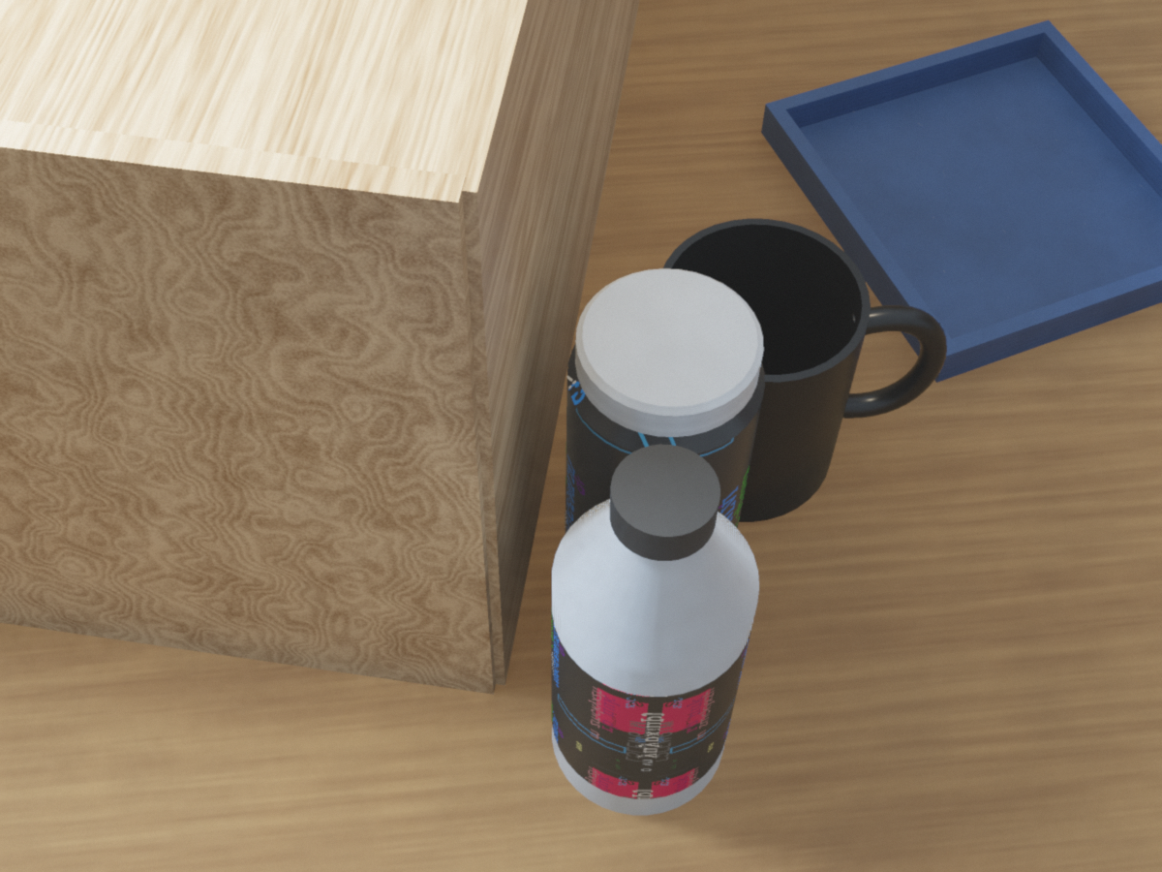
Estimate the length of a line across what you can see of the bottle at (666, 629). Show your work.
Actual size: about 6.0 cm
Endpoints: (552, 629), (750, 629)
Size in pixels = 750 - 552 = 198 px
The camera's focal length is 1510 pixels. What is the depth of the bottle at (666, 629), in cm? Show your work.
Depth = focal length * actual size / size in pixels = 1510 * 6.0 / 198 = 45.8 cm
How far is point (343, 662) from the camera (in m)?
0.549
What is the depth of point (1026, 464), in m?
0.614
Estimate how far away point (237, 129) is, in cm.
35.5
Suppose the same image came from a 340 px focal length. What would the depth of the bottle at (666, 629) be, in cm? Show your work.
Depth = focal length * actual size / size in pixels = 340 * 6.0 / 198 = 10.3 cm
